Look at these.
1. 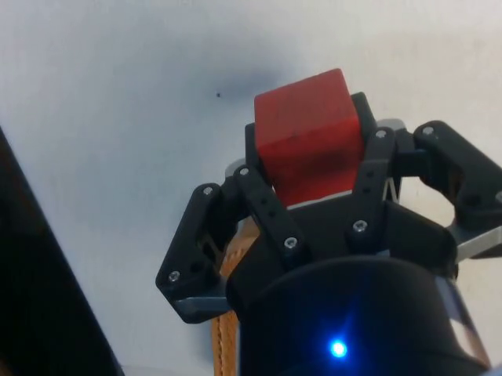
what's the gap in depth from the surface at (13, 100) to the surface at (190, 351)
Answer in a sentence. The surface at (190, 351) sits deeper in the scene than the surface at (13, 100), by 9.6 inches.
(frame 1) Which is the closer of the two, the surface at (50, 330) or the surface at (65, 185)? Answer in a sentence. Of the surface at (50, 330) and the surface at (65, 185), the lower depth value goes to the surface at (65, 185).
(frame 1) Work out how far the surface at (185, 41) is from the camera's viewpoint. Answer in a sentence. The distance between the camera and the surface at (185, 41) comes out to 12.5 inches.
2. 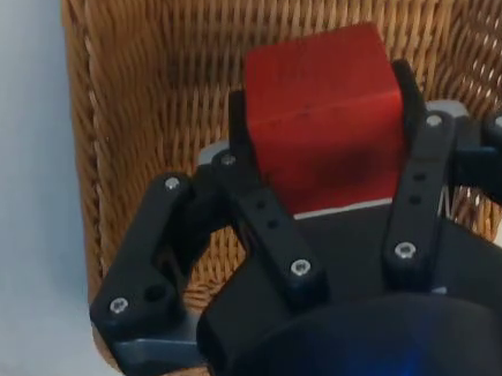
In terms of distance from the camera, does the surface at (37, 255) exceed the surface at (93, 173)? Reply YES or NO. YES
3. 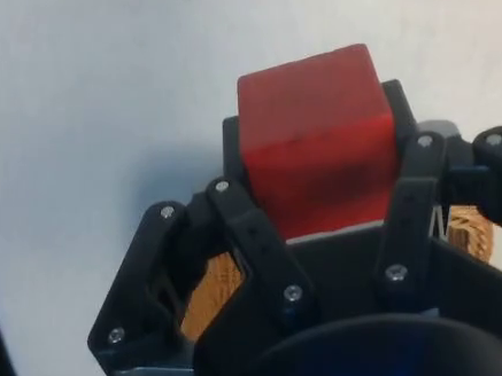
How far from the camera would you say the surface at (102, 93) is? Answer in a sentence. The camera is separated from the surface at (102, 93) by 16.8 inches.
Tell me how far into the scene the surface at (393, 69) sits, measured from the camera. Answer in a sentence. Looking through the camera, the surface at (393, 69) is about 16.5 inches away.
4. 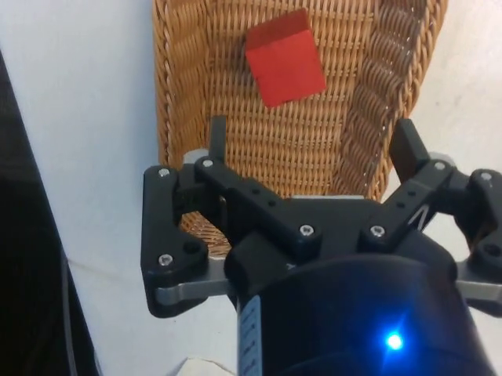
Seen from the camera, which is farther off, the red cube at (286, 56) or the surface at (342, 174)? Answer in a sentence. In this photo, of the red cube at (286, 56) and the surface at (342, 174), the more distant one is the surface at (342, 174).
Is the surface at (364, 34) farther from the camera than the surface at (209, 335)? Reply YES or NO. NO
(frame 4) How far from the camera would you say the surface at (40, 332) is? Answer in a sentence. The surface at (40, 332) is at a depth of 43.4 inches.
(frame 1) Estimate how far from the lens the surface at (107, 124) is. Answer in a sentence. The scene depth at the surface at (107, 124) is 14.3 inches.
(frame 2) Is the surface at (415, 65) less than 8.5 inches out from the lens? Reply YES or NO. NO
